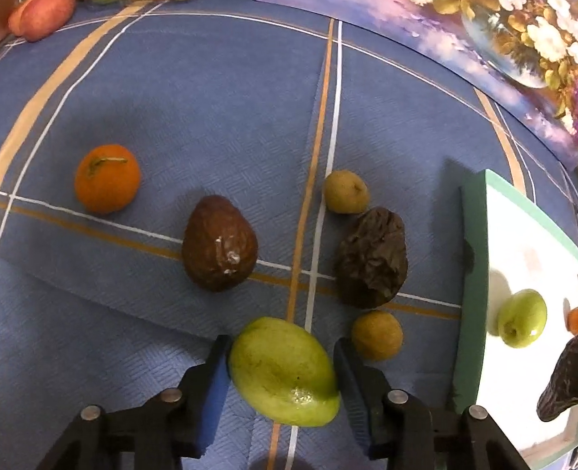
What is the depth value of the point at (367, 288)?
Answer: around 11.7 cm
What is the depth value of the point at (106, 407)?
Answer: around 9.3 cm
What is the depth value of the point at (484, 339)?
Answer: around 11.8 cm
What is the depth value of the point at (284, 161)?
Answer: around 15.7 cm
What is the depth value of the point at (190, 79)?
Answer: around 16.5 cm
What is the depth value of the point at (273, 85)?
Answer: around 17.6 cm
